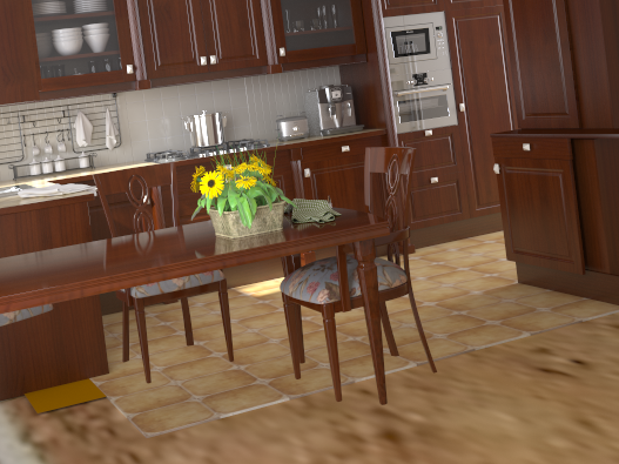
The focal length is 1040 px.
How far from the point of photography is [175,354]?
4.99 meters

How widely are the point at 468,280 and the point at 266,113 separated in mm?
1974

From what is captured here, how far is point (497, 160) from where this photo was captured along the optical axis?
538cm

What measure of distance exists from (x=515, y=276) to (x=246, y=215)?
9.52 ft

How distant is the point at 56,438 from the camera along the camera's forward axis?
4018 millimetres

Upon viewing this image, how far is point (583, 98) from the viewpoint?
494 centimetres

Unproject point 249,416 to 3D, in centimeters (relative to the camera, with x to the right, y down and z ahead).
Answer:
(-22, 67, 398)

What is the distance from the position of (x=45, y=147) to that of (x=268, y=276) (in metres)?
1.57

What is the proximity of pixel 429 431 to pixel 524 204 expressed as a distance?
6.44 ft

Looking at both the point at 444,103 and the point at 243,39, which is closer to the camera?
the point at 243,39

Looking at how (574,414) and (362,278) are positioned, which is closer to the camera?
(362,278)

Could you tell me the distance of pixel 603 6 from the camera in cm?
471

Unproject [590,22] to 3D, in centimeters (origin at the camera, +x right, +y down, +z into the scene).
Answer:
(132, -98, 478)

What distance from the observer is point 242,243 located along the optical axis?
307cm

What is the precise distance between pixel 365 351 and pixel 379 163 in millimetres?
1231

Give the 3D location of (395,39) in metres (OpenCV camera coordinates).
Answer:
(0.56, -1.25, 6.65)

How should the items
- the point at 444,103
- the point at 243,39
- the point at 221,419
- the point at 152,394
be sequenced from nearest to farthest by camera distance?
the point at 221,419 → the point at 152,394 → the point at 243,39 → the point at 444,103

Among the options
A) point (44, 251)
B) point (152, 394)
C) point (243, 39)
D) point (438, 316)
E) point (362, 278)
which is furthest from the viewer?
point (243, 39)

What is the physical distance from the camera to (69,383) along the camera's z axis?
4722mm

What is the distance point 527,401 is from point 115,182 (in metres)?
1.76

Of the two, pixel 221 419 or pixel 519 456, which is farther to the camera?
pixel 221 419

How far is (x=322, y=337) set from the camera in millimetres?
4933

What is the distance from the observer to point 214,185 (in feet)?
10.3
